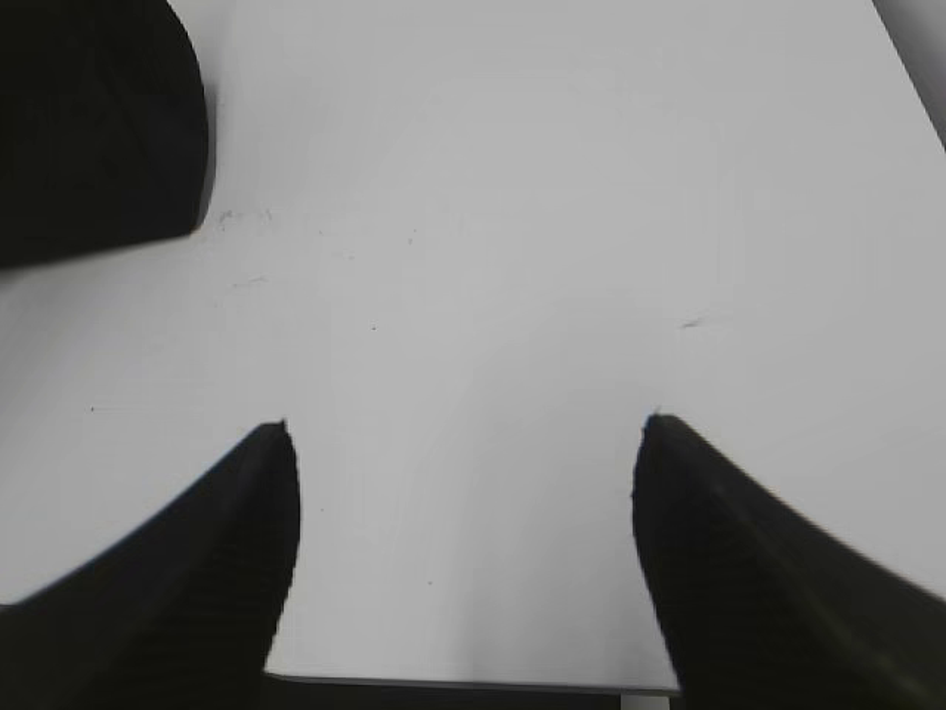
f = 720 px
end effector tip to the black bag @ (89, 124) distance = 36.2 cm
